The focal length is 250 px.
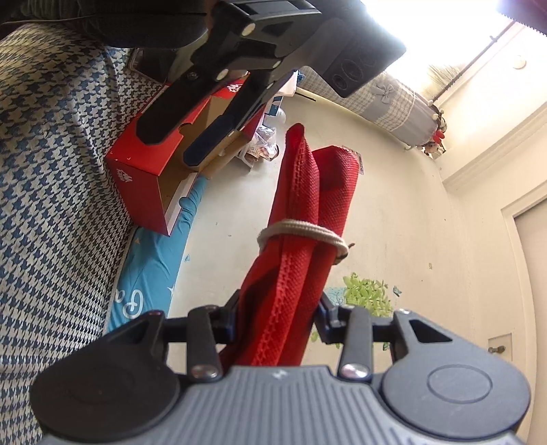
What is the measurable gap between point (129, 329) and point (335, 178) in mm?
110

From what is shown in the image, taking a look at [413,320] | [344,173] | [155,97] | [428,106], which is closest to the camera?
[413,320]

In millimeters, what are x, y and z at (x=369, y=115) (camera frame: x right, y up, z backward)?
(506, 695, -1274)

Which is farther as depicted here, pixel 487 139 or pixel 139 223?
pixel 487 139

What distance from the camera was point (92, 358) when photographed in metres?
0.05

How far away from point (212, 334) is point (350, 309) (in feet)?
0.18

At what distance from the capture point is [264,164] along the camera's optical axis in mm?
1057

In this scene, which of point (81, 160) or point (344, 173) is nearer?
point (344, 173)

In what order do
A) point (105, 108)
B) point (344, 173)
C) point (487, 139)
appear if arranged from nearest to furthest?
1. point (344, 173)
2. point (105, 108)
3. point (487, 139)

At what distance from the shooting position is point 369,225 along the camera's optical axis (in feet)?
3.81

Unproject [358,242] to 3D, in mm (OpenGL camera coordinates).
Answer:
(347, -18, -1097)

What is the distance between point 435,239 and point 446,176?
2.472ft

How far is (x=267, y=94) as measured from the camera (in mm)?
160

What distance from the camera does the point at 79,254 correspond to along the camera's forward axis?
0.35 m

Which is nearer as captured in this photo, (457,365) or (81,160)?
(457,365)

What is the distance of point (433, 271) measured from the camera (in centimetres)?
128.2

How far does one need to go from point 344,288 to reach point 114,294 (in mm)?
811

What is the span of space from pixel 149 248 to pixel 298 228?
2.112ft

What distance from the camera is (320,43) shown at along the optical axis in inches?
4.88

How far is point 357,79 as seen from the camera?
14.9cm

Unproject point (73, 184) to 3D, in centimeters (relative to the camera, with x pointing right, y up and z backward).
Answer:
(-29.6, 7.7, -27.2)

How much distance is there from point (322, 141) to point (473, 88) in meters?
1.93

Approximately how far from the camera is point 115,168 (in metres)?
0.36
